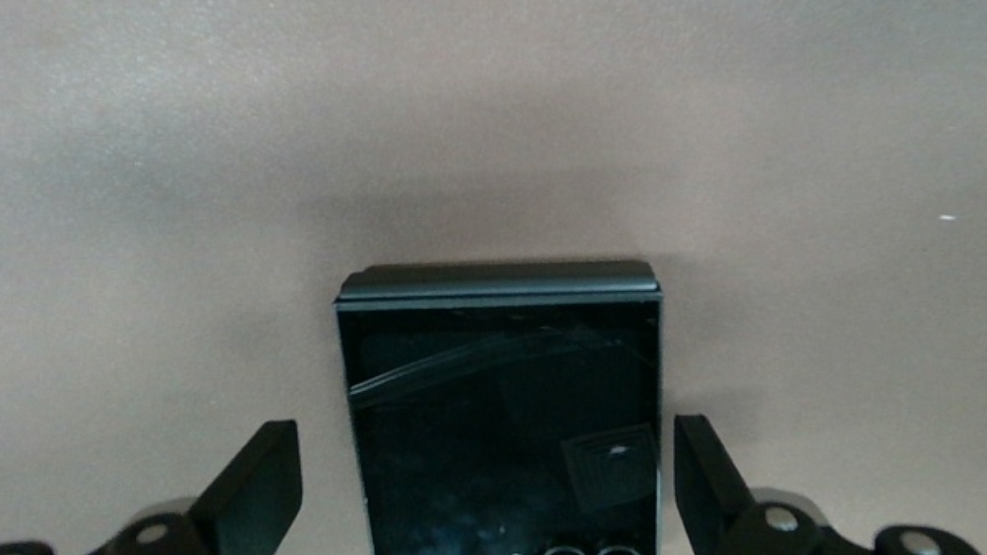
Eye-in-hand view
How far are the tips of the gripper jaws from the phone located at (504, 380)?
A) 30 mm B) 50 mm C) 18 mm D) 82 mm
A
